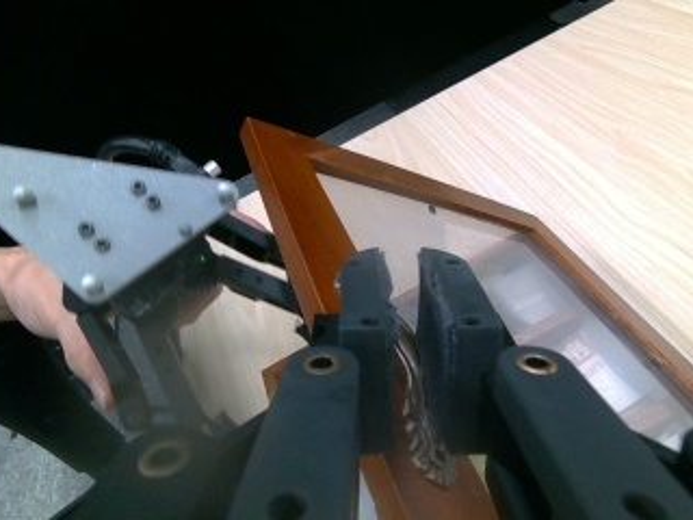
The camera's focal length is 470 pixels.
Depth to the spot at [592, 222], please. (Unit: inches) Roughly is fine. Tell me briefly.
Approximately 14 inches.
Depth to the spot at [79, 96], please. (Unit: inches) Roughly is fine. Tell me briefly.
Approximately 27 inches.
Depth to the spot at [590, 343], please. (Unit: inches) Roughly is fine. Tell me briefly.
Approximately 10 inches.
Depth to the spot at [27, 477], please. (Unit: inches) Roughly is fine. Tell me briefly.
Approximately 51 inches.
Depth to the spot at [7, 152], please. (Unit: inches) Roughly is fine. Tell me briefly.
Approximately 6 inches.
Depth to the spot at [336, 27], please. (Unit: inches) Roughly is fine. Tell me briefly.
Approximately 30 inches.
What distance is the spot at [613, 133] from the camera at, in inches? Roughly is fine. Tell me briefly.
Depth: 15 inches.
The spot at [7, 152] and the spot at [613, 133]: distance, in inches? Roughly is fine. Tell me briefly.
About 16 inches, straight-line.
